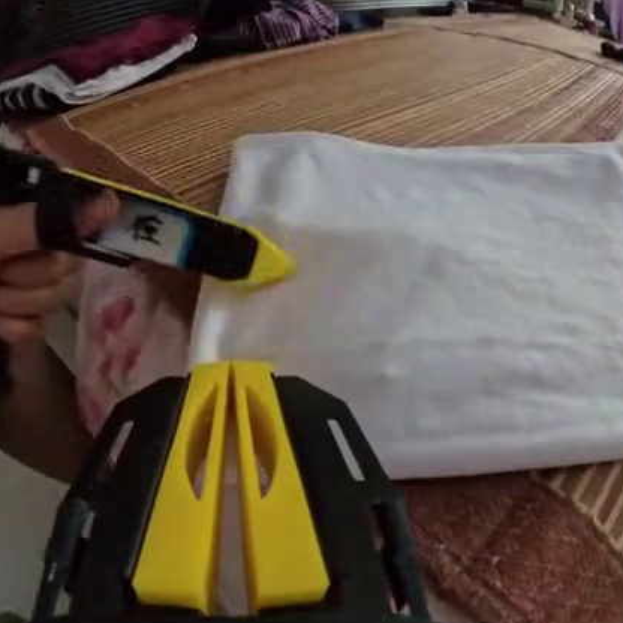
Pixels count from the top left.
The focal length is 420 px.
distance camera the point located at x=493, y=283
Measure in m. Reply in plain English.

Somewhere near 0.363 m.

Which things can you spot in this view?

I can see a folded white cloth, two black and yellow grippers, a person's hand, a striped brown covering and some dark and patterned fabrics.

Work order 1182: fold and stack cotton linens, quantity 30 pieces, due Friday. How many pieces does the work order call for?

The work order calls for 30 pieces.

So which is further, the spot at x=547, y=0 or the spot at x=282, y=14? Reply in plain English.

I think the spot at x=547, y=0.

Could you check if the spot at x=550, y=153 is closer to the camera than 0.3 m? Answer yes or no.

no

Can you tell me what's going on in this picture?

Two black grippers with yellow tips are held over a neatly folded white cloth on a brown striped surface, with more fabric piled behind.

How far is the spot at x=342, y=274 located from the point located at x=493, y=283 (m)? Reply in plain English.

My estimate is 0.136 m.

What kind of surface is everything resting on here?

A brown striped woven covering

